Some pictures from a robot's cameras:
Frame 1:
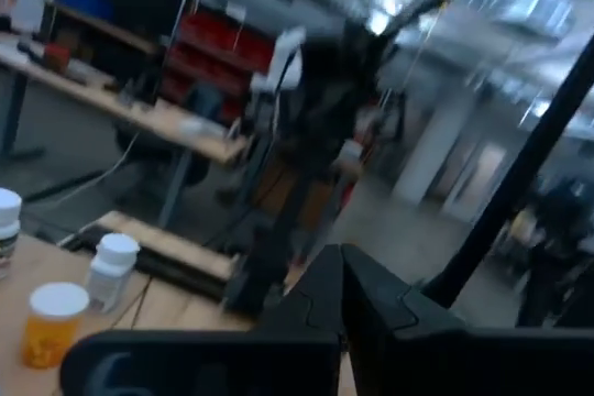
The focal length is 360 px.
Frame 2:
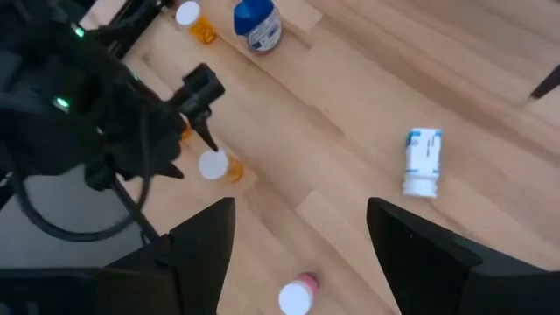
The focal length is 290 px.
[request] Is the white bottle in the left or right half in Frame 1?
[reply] left
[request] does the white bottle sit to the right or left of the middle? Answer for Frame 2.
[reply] right
